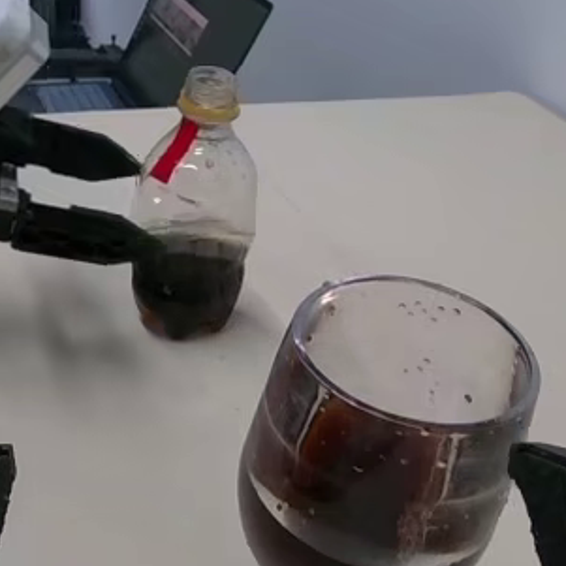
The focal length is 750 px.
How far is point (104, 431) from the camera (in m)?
0.40
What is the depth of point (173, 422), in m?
0.41
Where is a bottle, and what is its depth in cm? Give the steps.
Pixel: (194, 198)
Edge pixels: (186, 338), (200, 67)
Size in the image = sqrt((200 - 186)^2 + (338 - 67)^2) = 271 px
True size: about 15.3 cm
Distance from the camera = focal length * true size / size in the image = 750 * 15.3 / 271 = 42.3 cm
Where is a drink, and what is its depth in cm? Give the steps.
Pixel: (187, 288)
Edge pixels: (132, 281), (237, 294)
Size in the image = sqrt((237 - 132)^2 + (294 - 281)^2) = 106 px
True size: about 6.2 cm
Distance from the camera = focal length * true size / size in the image = 750 * 6.2 / 106 = 43.9 cm
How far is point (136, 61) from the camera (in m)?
1.08
